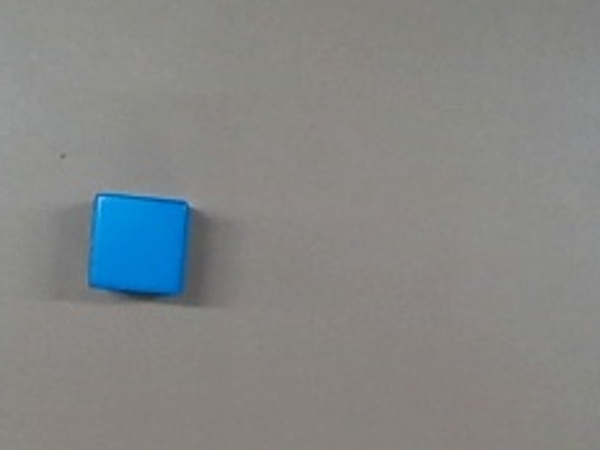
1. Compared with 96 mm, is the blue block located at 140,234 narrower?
Yes
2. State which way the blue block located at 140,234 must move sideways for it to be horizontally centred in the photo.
Right
